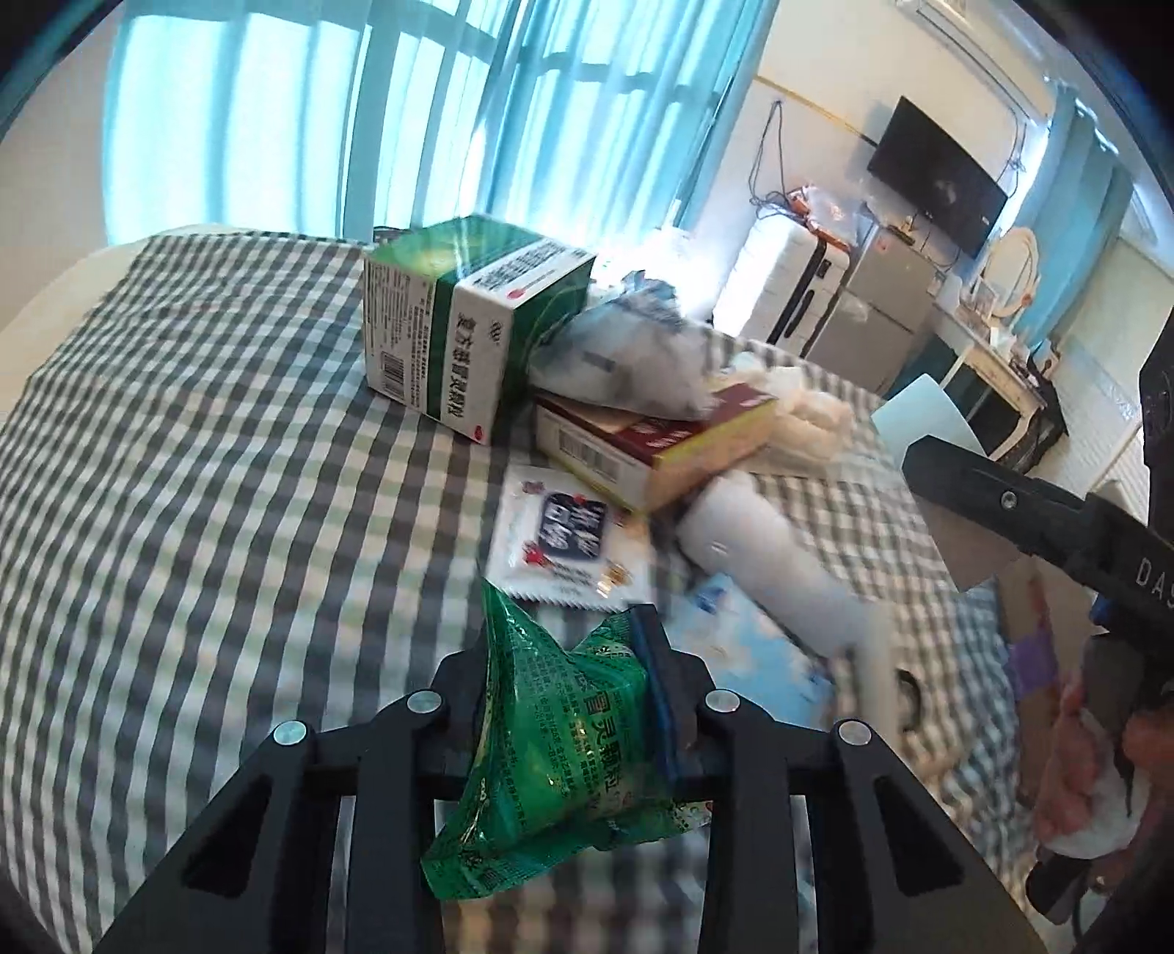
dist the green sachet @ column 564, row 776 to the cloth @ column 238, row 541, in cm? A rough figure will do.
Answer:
16 cm
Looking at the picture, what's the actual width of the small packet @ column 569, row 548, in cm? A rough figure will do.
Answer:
7 cm
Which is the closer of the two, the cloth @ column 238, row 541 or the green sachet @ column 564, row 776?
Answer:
The green sachet
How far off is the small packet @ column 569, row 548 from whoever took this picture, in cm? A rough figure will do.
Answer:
19 cm
